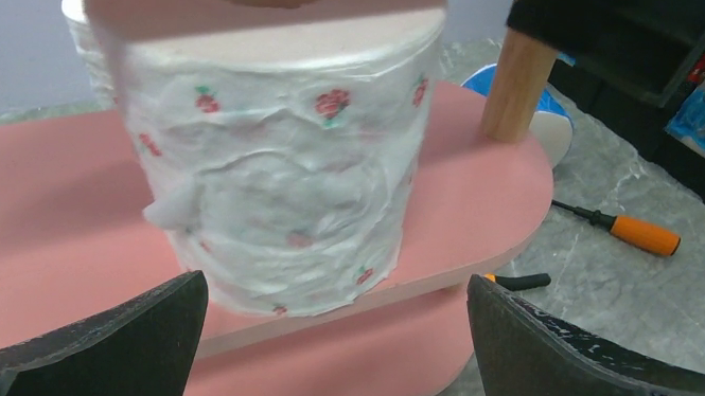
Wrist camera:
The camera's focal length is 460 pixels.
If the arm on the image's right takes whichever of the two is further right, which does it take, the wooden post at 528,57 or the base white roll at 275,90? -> The wooden post.
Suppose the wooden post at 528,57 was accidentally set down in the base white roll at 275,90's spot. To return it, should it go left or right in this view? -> Right.
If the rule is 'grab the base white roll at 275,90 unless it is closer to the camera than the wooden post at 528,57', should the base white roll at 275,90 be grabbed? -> No.
